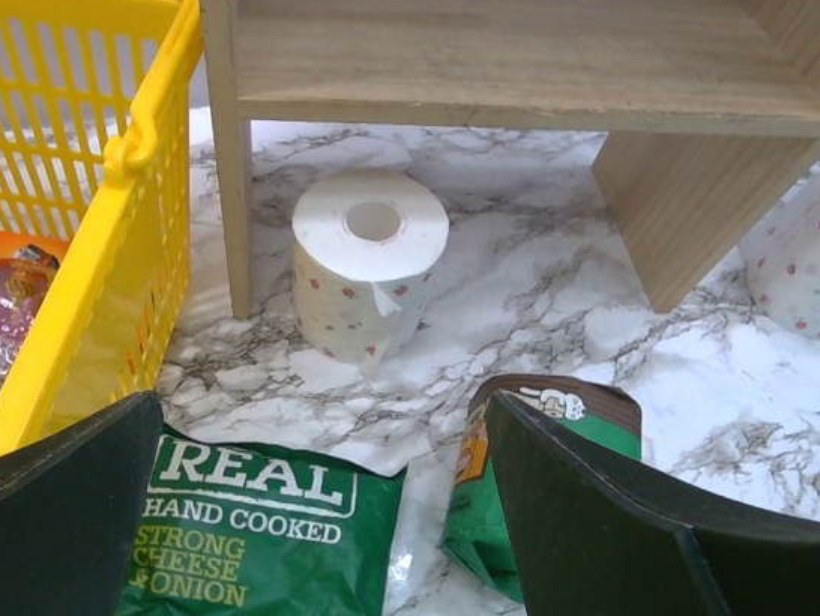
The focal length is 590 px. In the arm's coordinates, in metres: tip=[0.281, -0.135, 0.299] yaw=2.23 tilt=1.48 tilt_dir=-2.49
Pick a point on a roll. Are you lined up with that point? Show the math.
Roll: pixel (370, 229)
Spot straight below the gripper: (294, 599)
Gap right in the picture ≈ 0.042 m
Gap up in the picture ≈ 0.237 m
Picture right, in the arm's axes = (cos(yaw), sin(yaw)) = (cos(2.23), sin(2.23)) = (-0.612, 0.790)
Picture up, in the arm's axes = (-sin(yaw), cos(yaw)) = (-0.790, -0.612)
Move = gap right × picture right + gap up × picture up = 0.042 × (-0.612, 0.790) + 0.237 × (-0.790, -0.612) = (-0.213, -0.112) m
New position = tip + move = (0.281, -0.135) + (-0.213, -0.112) = (0.068, -0.247) m
Distance to move = √((-0.213)² + (-0.112)²) = 0.241 m
Lined up (within 0.02 m)? 0.241 ≥ 0.02, so no
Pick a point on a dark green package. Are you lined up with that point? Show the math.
Dark green package: pixel (263, 538)
Spot straight below the gripper: (294, 599)
Gap right in the picture ≈ -0.021 m
Gap up in the picture ≈ 0.035 m
Picture right, in the arm's axes = (cos(yaw), sin(yaw)) = (cos(2.23), sin(2.23)) = (-0.612, 0.790)
Picture up, in the arm's axes = (-sin(yaw), cos(yaw)) = (-0.790, -0.612)
Move = gap right × picture right + gap up × picture up = -0.021 × (-0.612, 0.790) + 0.035 × (-0.790, -0.612) = (-0.015, -0.038) m
New position = tip + move = (0.281, -0.135) + (-0.015, -0.038) = (0.266, -0.173) m
Distance to move = √((-0.015)² + (-0.038)²) = 0.041 m
Lined up (within 0.02 m)? 0.041 ≥ 0.02, so no
